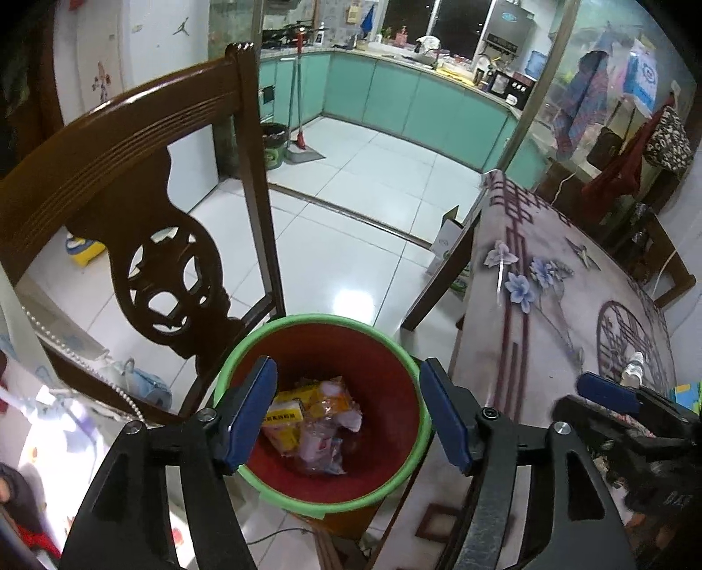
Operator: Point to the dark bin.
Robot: (274, 140)
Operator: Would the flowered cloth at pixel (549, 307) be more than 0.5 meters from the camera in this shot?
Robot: No
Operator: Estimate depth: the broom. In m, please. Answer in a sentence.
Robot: Seen from the camera, the broom lies at a depth of 1.70 meters.
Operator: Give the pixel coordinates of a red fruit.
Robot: I don't see the red fruit anywhere in the frame.
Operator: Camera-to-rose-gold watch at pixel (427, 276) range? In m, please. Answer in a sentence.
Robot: I can't answer that: there isn't a rose-gold watch in the photo.
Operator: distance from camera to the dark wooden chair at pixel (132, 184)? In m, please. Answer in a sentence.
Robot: The camera is separated from the dark wooden chair at pixel (132, 184) by 0.20 meters.
